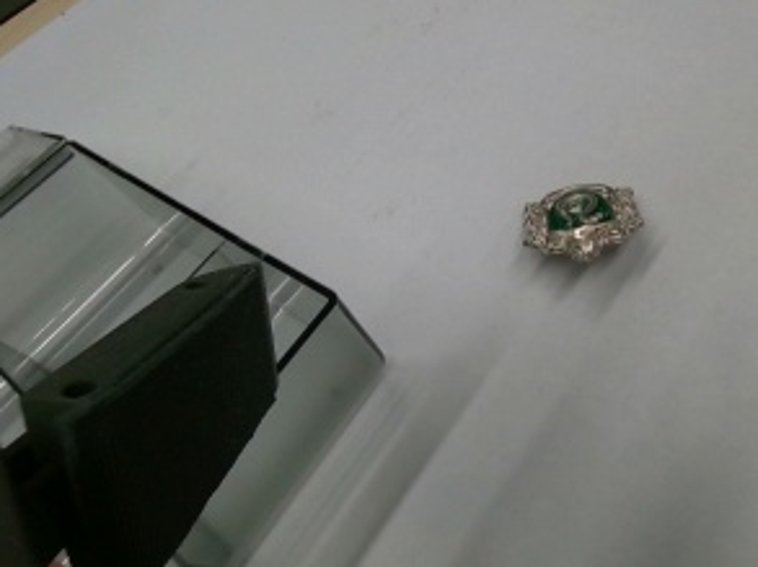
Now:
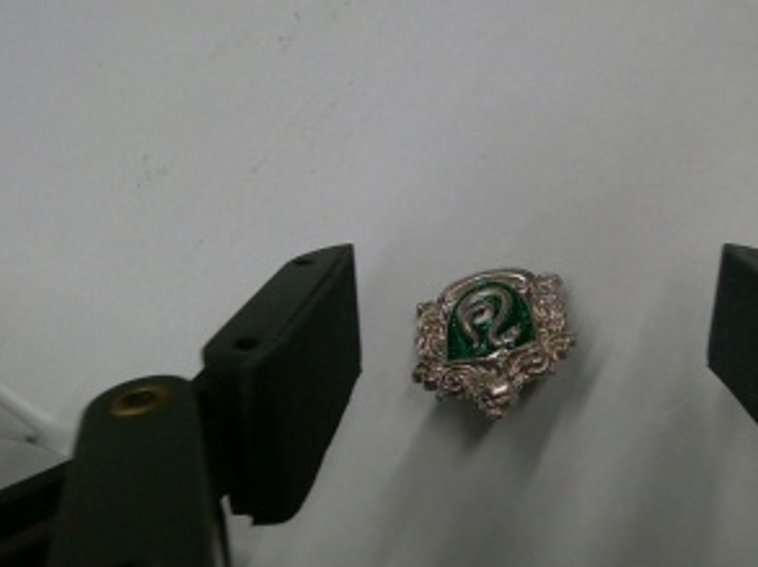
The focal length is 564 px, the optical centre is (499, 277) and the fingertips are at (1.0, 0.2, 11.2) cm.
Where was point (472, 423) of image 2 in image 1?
[564, 273]
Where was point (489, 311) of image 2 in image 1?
[579, 206]
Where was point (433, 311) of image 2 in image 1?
[537, 207]
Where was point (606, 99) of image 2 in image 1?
[675, 76]
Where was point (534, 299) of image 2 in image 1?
[613, 200]
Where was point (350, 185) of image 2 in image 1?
[475, 127]
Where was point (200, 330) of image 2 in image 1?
[362, 216]
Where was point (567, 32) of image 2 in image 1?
[647, 28]
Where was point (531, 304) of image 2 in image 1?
[611, 203]
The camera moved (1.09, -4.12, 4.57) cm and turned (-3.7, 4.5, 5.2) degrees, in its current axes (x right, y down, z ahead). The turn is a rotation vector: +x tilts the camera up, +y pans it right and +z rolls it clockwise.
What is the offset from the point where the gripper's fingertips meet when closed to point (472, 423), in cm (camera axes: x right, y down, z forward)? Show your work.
Same point in image 1: (564, 273)
Lens distortion: small
With the camera's turn undone = (564, 273) rotated by (3.7, -4.5, -5.2) degrees = (517, 233)
Disparity in y = 233 − 423 = -190 px
Pixels from centre = 233 − 277 = -44 px
Depth = (focal length × move down − pixels from centre × move ahead) / disparity = (564 × (-4.12) − (-44) × 4.57) / (-190) = (-2323.68 − (-201.08)) / (-190) = -2122.6 / (-190) = 11.2 cm
Right of the camera = (x − centre x) × depth / focal length = (472 − 499) × 11.2 / 564 = -0.5 cm
Down from the camera = (y − centre y) × depth / focal length = (423 − 277) × 11.2 / 564 = 2.9 cm
Offset = (right, down, depth) − fingertips = (-0.5, 2.9, 11.2) − (1.0, 0.2, 11.2) = (-1.5, 2.7, 0.0) cm
Would the fingertips close on that exact spot? no
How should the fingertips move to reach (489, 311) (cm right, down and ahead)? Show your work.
Same point in image 1: (579, 206)
Lens distortion: small
With the camera's turn undone = (579, 206) rotated by (3.7, -4.5, -5.2) degrees = (526, 164)
Disparity in y = 164 − 311 = -147 px
Pixels from centre = 164 − 277 = -113 px
Depth = (focal length × move down − pixels from centre × move ahead) / disparity = (564 × (-4.12) − (-113) × 4.57) / (-147) = (-2323.68 − (-516.41)) / (-147) = -1807.27 / (-147) = 12.3 cm
Right of the camera = (x − centre x) × depth / focal length = (489 − 499) × 12.3 / 564 = -0.2 cm
Down from the camera = (y − centre y) × depth / focal length = (311 − 277) × 12.3 / 564 = 0.7 cm
Offset = (right, down, depth) − fingertips = (-0.2, 0.7, 12.3) − (1.0, 0.2, 11.2) = (-1.2, 0.5, 1.1) cm
Would the fingertips close on that exact spot? maybe
